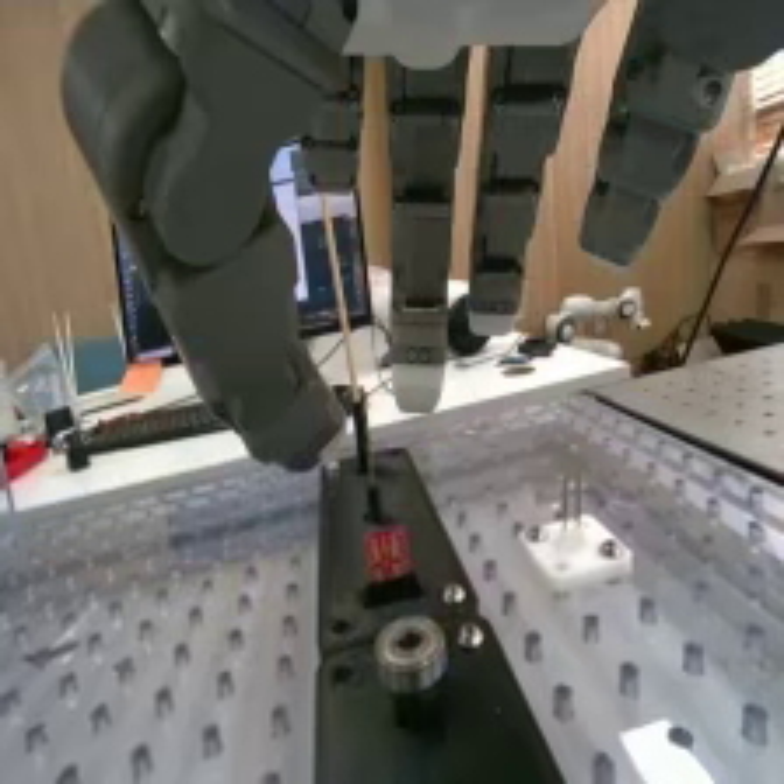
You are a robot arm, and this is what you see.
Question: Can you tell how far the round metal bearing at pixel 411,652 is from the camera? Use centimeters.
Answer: About 15.4cm

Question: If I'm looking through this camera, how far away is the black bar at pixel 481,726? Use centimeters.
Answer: About 14.8cm

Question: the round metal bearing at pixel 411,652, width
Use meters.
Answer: About 0.023m

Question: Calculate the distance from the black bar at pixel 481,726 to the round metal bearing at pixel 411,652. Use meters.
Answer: About 0.027m

